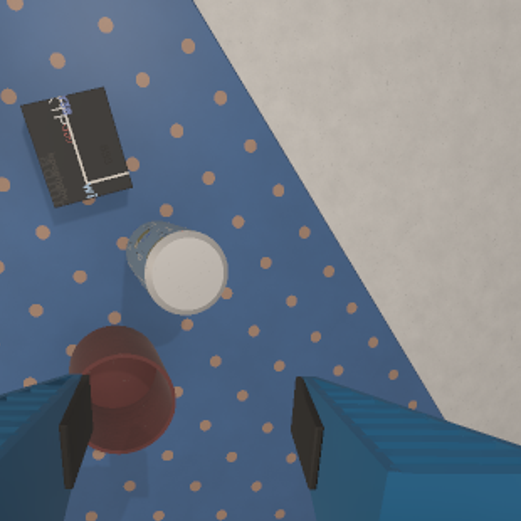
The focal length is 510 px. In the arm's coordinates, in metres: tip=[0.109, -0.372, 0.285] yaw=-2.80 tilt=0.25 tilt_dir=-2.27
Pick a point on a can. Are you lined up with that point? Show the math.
Can: pixel (177, 266)
Where the gripper would land: (109, 252)
Error right in the picture ≈ 0.034 m
Error up in the picture ≈ 0.006 m, after correcting for the viewing angle (in raw pixels, the point is below the landing spot)
Picture right, in the arm's axes = (cos(yaw), sin(yaw)) = (cos(-2.80), sin(-2.80)) = (-0.942, -0.335)
Picture up, in the arm's axes = (-sin(yaw), cos(yaw)) = (0.335, -0.942)
Move = error right * picture right + error up * picture up = 0.034 * (-0.942, -0.335) + 0.006 * (0.335, -0.942) = (-0.030, -0.017) m
Goal = tip + move = (0.109, -0.372) + (-0.030, -0.017) = (0.079, -0.389) m
Distance to move = sqrt((-0.030)^2 + (-0.017)^2) = 0.034 m
Lined up (within 0.02 m)? 0.034 >= 0.02, so no
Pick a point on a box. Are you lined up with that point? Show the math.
Box: pixel (78, 147)
Where the gripper would land: (109, 252)
Error right in the picture ≈ -0.022 m
Error up in the picture ≈ 0.080 m
Picture right, in the arm's axes = (cos(yaw), sin(yaw)) = (cos(-2.80), sin(-2.80)) = (-0.942, -0.335)
Picture up, in the arm's axes = (-sin(yaw), cos(yaw)) = (0.335, -0.942)
Move = error right * picture right + error up * picture up = -0.022 * (-0.942, -0.335) + 0.080 * (0.335, -0.942) = (0.048, -0.068) m
Goal = tip + move = (0.109, -0.372) + (0.048, -0.068) = (0.157, -0.440) m
Distance to move = sqrt(0.048^2 + (-0.068)^2) = 0.083 m
Lined up (within 0.02 m)? 0.083 >= 0.02, so no
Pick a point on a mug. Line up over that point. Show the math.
Mug: pixel (125, 389)
Where the gripper would land: (109, 252)
Error right in the picture ≈ 0.011 m
Error up in the picture ≈ -0.122 m
Picture right, in the arm's axes = (cos(yaw), sin(yaw)) = (cos(-2.80), sin(-2.80)) = (-0.942, -0.335)
Picture up, in the arm's axes = (-sin(yaw), cos(yaw)) = (0.335, -0.942)
Move = error right * picture right + error up * picture up = 0.011 * (-0.942, -0.335) + (-0.122) * (0.335, -0.942) = (-0.051, 0.111) m
Goal = tip + move = (0.109, -0.372) + (-0.051, 0.111) = (0.058, -0.261) m
Distance to move = sqrt((-0.051)^2 + 0.111^2) = 0.122 m
Lined up before moving (within 0.02 m)? 0.122 >= 0.02, so no
